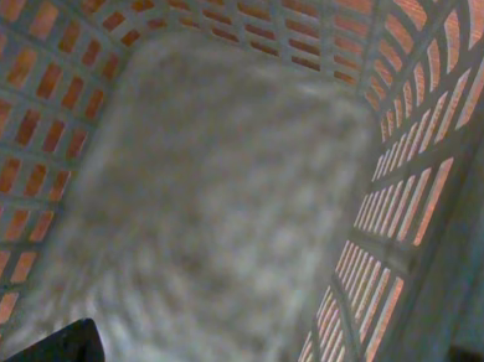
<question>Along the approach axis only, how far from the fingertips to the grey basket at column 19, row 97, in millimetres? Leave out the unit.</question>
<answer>166</answer>
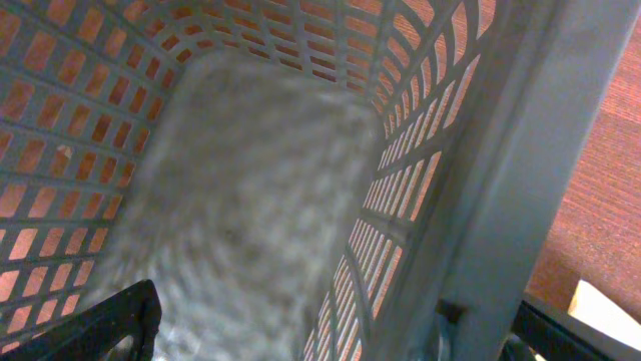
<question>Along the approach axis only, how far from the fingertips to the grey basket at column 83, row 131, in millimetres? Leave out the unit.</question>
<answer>185</answer>
